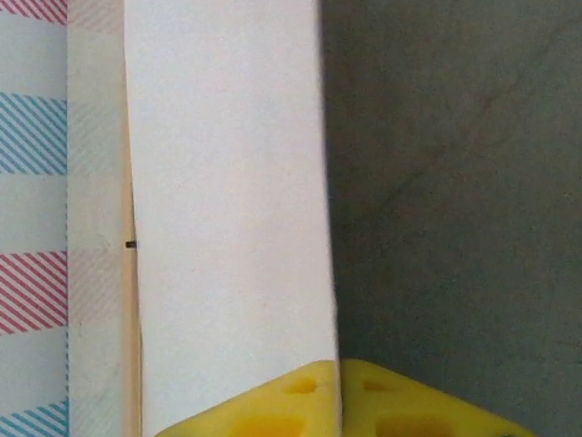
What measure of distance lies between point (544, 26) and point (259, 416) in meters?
0.127

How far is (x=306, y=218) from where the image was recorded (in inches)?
7.85

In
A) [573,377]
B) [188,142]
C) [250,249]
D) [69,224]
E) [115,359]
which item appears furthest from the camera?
[69,224]

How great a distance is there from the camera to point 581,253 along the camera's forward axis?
125 millimetres

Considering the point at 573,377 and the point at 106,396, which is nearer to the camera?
the point at 573,377

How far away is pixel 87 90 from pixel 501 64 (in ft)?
1.369

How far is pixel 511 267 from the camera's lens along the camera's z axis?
0.141m

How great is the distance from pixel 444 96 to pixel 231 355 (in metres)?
0.151

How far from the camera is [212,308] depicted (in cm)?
24.6

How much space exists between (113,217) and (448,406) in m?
0.383

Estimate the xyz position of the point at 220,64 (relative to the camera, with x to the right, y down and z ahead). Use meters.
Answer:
(-0.033, -0.074, 0.234)

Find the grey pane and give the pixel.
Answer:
[483, 152]

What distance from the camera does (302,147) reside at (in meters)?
0.202

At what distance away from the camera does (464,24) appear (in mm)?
151

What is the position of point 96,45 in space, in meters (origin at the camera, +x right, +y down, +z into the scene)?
(-0.174, -0.155, 0.444)

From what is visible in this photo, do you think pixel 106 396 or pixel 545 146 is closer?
pixel 545 146

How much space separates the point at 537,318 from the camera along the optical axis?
135 mm

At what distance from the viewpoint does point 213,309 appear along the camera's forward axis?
0.245 meters
